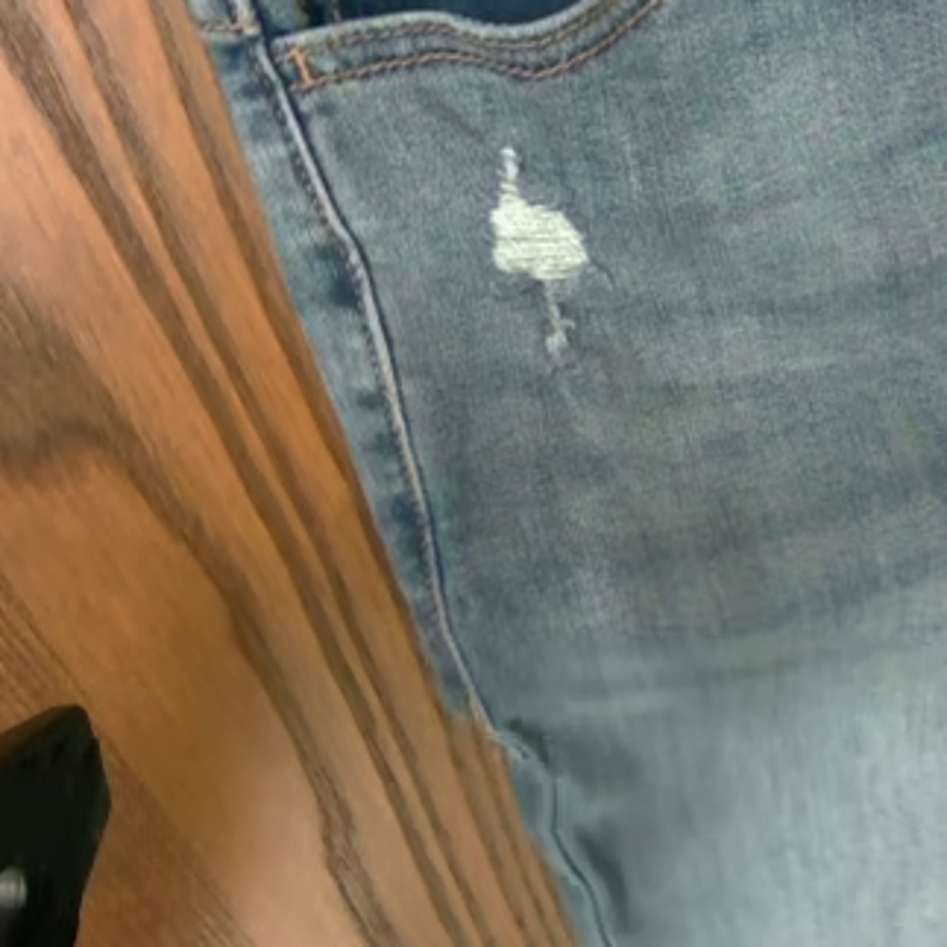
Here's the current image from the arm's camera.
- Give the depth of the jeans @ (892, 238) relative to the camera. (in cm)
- about 20.6 cm
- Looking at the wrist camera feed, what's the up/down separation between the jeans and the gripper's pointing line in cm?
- 1.7 cm up
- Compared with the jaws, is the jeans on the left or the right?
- right
